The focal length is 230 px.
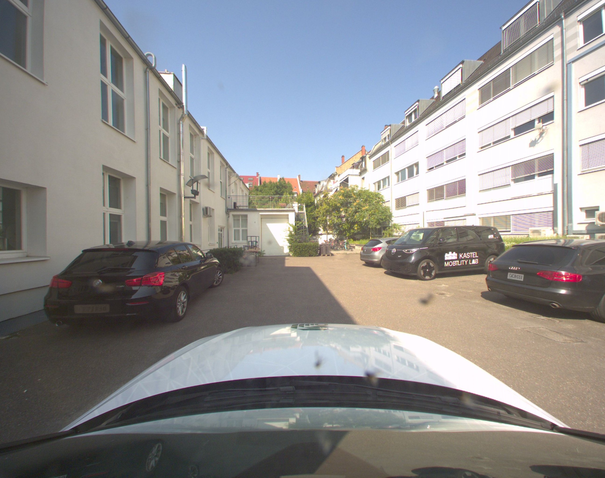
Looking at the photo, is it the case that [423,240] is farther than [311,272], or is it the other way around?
[311,272]

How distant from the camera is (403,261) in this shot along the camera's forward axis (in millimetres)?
8025

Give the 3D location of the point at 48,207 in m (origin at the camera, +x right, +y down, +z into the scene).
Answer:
(-5.47, -0.62, 4.80)

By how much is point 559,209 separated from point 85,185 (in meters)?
19.9

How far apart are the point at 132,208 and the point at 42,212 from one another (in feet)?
9.24

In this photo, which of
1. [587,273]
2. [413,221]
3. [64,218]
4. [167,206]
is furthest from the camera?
[413,221]

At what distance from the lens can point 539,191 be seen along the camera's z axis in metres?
13.0

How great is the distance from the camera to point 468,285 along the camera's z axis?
22.7 feet

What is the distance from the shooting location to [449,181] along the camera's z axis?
18.9 m

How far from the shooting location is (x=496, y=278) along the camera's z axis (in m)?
4.97

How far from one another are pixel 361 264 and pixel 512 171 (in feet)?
38.0

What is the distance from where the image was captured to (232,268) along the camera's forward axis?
31.6 ft

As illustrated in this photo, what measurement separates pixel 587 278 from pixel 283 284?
6452mm

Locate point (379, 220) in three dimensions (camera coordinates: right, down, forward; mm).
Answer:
(7627, -1814, 23848)

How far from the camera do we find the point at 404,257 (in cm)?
813

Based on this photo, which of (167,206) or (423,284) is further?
(167,206)

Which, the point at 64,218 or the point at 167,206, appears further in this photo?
the point at 167,206

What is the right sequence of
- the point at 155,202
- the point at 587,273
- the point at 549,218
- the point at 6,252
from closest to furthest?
the point at 587,273
the point at 6,252
the point at 155,202
the point at 549,218

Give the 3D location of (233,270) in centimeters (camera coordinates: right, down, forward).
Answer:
(-308, 136, 955)

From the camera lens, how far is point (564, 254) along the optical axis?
4.09 meters

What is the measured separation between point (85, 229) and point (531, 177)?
70.3 feet

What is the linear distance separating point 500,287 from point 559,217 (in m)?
11.9

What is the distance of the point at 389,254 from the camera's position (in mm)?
8828
